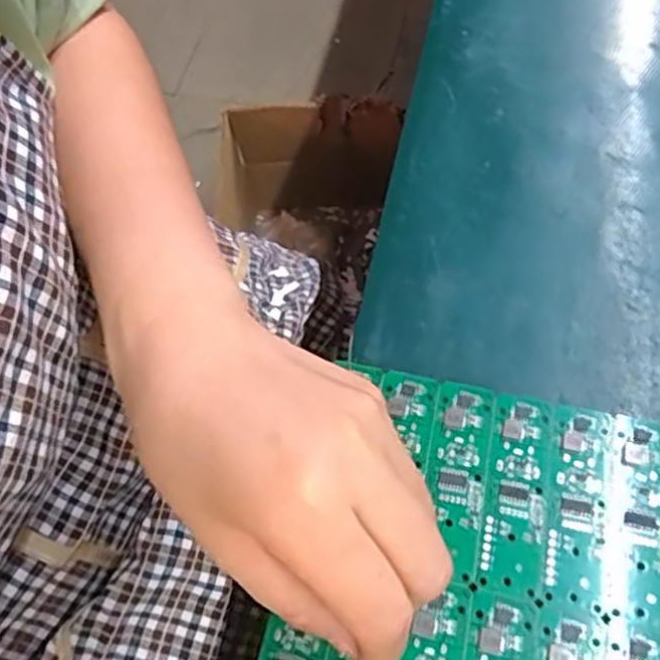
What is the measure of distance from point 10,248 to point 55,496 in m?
0.151

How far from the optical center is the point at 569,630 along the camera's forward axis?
0.234 meters

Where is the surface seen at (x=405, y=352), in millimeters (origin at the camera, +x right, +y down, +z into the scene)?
(32, 8, 290)

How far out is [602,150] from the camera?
318mm

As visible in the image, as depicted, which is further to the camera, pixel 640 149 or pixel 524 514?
pixel 640 149

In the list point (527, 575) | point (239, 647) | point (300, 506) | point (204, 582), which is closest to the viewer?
point (300, 506)

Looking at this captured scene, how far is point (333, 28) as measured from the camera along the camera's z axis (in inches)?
51.63

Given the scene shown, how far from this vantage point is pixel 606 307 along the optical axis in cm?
29.1

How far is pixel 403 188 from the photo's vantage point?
0.320 m

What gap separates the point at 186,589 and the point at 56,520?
6.6 cm

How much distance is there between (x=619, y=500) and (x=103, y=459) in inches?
8.56

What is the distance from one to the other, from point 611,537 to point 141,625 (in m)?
0.204

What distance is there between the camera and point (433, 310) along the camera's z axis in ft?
0.969

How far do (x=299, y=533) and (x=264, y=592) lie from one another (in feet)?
0.145

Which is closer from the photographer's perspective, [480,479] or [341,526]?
[341,526]

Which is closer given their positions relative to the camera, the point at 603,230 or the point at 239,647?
the point at 603,230

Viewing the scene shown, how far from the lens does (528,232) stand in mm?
305

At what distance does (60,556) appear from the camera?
0.310 m

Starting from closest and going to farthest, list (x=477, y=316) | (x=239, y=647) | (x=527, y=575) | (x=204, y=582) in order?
(x=527, y=575), (x=477, y=316), (x=204, y=582), (x=239, y=647)

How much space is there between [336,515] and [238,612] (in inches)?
8.58

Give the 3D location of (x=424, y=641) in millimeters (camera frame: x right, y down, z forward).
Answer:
(31, 99, 235)

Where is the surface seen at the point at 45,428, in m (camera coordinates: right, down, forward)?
(-0.090, 0.030, 0.227)

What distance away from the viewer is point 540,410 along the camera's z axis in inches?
10.29
